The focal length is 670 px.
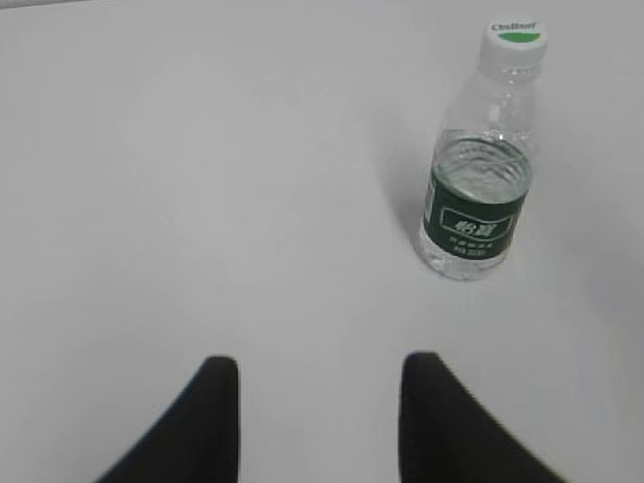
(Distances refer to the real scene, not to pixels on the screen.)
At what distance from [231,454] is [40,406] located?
0.298m

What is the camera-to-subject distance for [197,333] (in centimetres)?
39.9

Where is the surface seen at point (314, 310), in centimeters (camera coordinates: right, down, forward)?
(-0.5, 4.2, 41.1)

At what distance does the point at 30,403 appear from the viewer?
0.368 metres

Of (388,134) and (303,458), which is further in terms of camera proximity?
(388,134)

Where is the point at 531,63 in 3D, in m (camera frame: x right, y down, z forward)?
(0.102, -0.086, 0.328)

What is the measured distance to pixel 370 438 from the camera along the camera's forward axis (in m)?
0.359

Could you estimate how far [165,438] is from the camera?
0.090 meters

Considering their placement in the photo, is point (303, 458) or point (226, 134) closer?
point (303, 458)

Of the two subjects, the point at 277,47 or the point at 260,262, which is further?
the point at 277,47

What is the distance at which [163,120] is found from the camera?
0.525 meters

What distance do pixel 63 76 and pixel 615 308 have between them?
457 millimetres

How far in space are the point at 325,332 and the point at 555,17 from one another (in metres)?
0.407

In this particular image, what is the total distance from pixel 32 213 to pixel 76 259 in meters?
0.056

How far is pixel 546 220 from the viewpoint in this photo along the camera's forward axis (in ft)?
1.504

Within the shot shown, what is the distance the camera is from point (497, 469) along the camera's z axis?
0.083 meters

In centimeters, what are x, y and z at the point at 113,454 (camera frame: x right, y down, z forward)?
(-10.7, 10.9, 35.1)

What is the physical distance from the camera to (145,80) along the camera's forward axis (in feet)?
1.834

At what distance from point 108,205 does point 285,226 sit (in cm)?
12.4

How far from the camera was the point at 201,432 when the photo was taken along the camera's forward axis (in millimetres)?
91

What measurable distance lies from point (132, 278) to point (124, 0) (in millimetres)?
344
